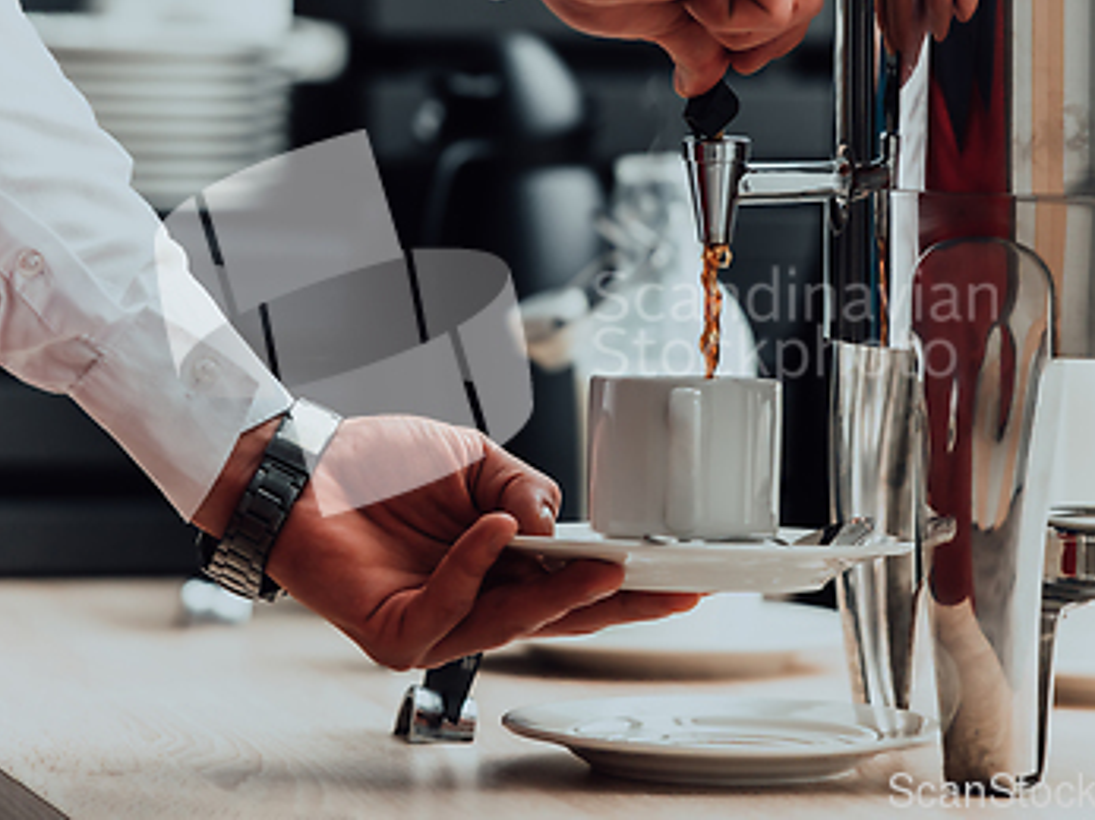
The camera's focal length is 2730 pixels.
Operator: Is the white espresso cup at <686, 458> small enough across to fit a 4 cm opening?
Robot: no
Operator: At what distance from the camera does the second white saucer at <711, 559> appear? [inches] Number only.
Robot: 36.4
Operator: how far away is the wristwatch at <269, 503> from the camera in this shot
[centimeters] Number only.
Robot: 109.5
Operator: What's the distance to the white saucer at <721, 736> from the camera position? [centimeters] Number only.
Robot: 104.5
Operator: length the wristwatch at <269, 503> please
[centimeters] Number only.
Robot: 8.2
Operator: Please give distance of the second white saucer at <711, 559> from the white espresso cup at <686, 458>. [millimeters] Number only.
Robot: 86
